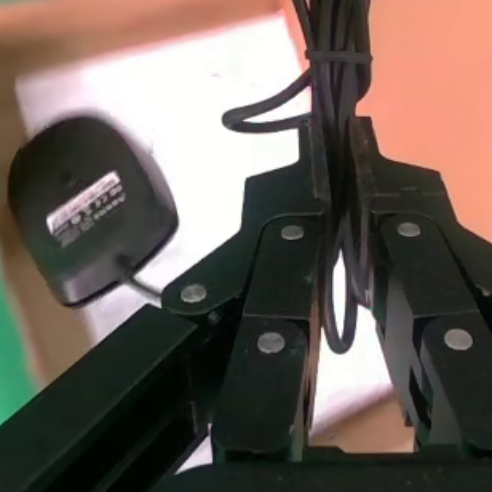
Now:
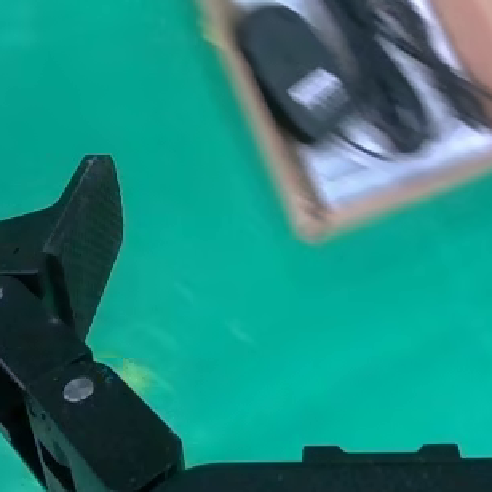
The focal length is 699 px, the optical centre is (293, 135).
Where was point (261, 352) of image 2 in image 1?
out of view
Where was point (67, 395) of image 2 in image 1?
on the gripper
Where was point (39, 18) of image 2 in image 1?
out of view
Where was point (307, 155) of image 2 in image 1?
hidden
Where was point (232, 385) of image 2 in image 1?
out of view
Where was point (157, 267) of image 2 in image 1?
out of view
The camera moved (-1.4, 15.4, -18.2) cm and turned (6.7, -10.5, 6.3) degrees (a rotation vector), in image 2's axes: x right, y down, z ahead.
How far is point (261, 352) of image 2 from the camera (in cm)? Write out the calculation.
Same point in image 1: out of view, so can't triangulate
Depth ≈ 43.6 cm
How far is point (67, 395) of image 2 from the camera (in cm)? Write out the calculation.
Same point in image 1: it moves with the camera, so can't triangulate
Depth ≈ 8.0 cm
